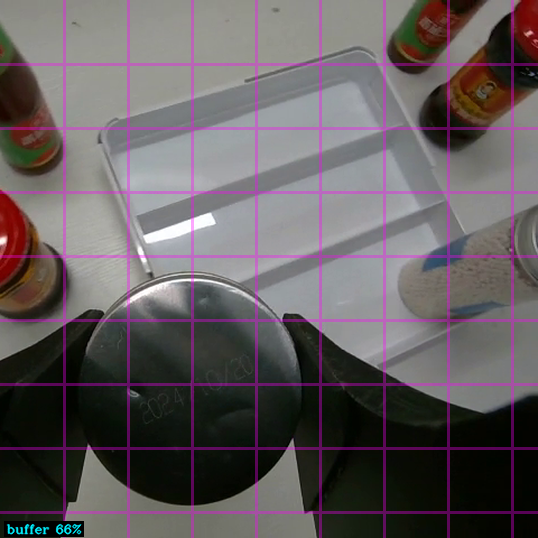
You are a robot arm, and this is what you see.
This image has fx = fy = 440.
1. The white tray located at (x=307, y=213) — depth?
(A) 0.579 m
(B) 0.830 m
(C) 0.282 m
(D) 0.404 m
D
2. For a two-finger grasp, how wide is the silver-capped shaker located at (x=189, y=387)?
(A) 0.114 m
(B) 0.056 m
B
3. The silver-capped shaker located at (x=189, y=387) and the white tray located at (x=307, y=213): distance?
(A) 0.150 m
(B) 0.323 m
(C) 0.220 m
B
